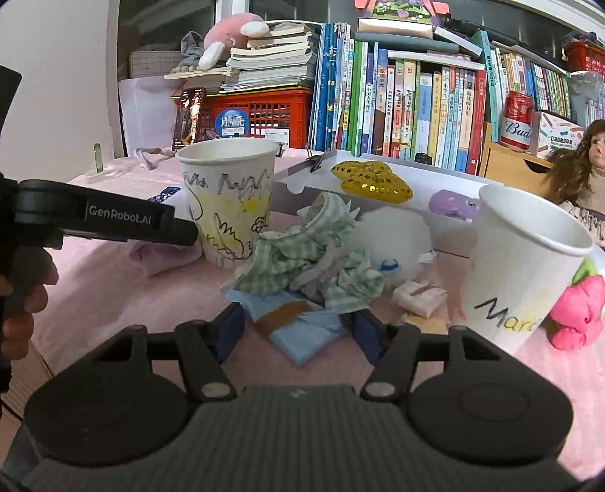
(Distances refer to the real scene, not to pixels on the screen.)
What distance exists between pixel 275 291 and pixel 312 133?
49.7 cm

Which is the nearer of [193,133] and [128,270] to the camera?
[128,270]

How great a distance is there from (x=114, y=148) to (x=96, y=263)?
19.08 inches

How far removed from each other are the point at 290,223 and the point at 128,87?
0.590 meters

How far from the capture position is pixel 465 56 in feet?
1.319

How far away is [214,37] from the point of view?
1.738 feet

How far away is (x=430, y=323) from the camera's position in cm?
15.1

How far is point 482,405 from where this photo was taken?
0.143ft

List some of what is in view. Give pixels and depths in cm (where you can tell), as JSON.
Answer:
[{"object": "light blue cloth", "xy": [302, 333], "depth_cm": 15.0}, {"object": "green checked cloth", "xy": [302, 260], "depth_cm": 15.4}, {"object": "doll", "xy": [582, 166]}]

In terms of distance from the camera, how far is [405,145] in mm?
549

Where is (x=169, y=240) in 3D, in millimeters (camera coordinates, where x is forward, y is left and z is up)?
(137, 67, 0)

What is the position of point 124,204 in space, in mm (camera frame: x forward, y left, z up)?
(114, 81, 17)

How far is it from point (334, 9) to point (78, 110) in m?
0.773

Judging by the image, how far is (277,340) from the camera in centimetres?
14.9

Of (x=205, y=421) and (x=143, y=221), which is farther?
(x=143, y=221)

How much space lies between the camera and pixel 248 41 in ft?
1.781

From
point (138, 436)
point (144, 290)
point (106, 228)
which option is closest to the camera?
point (138, 436)

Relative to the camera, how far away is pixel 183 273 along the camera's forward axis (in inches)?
8.30
